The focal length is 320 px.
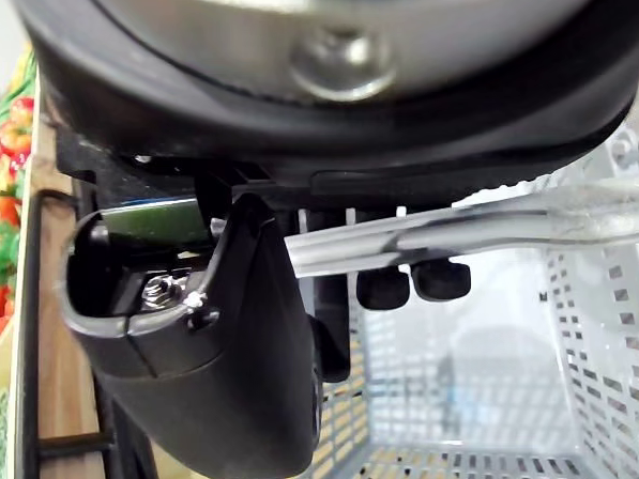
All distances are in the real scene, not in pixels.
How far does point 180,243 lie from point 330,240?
0.167 ft

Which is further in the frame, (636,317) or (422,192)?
(636,317)

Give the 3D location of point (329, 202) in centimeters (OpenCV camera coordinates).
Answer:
(0.3, -1.0, 8.6)

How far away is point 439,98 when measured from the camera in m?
0.051

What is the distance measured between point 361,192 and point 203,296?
0.156 feet

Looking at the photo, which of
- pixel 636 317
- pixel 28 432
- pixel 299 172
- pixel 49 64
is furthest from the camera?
pixel 28 432

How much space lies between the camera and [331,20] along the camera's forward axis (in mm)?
42

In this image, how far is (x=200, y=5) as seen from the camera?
0.040m

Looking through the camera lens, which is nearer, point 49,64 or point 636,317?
point 49,64

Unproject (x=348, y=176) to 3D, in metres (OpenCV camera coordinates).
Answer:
(0.006, -0.013, 0.068)

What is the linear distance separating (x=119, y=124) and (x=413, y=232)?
0.076 m

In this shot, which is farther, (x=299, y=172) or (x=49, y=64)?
(x=299, y=172)

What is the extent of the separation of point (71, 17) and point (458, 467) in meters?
0.346

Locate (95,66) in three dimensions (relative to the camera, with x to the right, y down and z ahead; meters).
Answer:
(-0.029, -0.023, 0.042)

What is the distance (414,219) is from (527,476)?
0.270 m

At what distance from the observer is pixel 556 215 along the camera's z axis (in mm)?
90

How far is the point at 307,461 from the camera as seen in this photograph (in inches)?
2.98

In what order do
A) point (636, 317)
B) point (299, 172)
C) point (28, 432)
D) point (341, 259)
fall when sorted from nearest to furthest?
point (299, 172) < point (341, 259) < point (636, 317) < point (28, 432)

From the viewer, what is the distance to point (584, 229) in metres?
0.089

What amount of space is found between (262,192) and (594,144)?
0.069 metres

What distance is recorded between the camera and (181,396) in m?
0.052

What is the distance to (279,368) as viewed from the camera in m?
0.064

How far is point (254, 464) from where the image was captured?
6.8 cm
